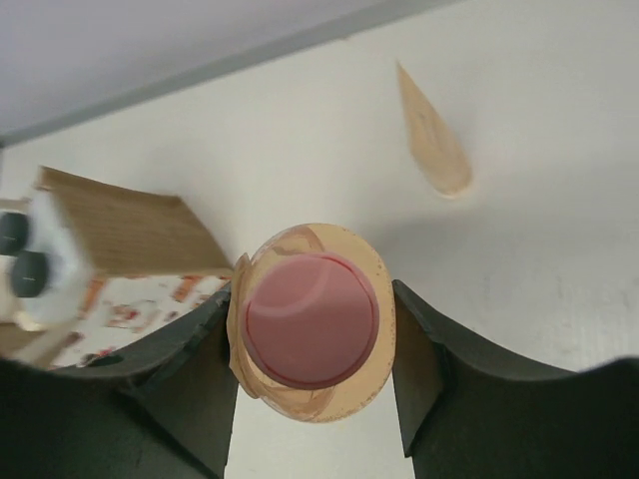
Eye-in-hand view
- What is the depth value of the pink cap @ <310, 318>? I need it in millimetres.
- Approximately 99 millimetres.
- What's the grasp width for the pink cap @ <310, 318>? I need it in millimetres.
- Approximately 37 millimetres.
